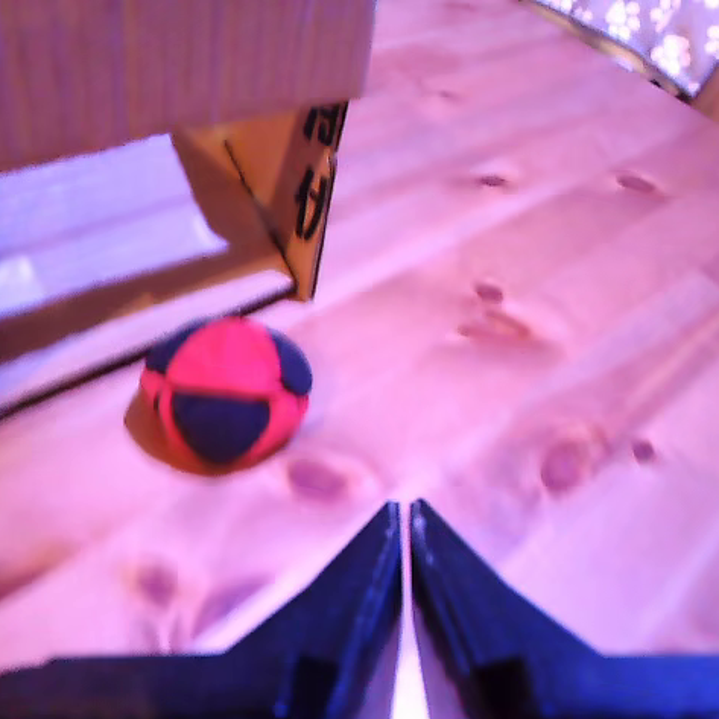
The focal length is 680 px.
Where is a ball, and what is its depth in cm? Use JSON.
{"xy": [225, 383], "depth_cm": 24.6}
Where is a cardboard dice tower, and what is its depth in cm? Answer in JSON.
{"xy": [114, 166], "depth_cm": 29.1}
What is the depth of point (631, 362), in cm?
34.8
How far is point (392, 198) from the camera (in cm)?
39.7
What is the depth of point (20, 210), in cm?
26.9
